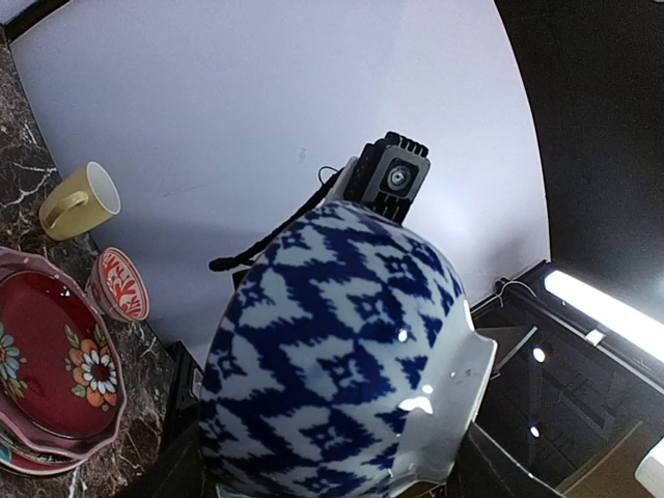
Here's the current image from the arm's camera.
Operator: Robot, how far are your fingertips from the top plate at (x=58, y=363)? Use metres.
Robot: Approximately 0.288 meters.
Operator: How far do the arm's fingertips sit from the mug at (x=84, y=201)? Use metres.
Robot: Approximately 0.415 meters.
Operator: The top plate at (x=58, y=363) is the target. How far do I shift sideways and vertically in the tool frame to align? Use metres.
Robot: 0.240 meters to the left, 0.105 meters down.
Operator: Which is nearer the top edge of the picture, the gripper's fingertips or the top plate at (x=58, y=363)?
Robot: The top plate at (x=58, y=363).
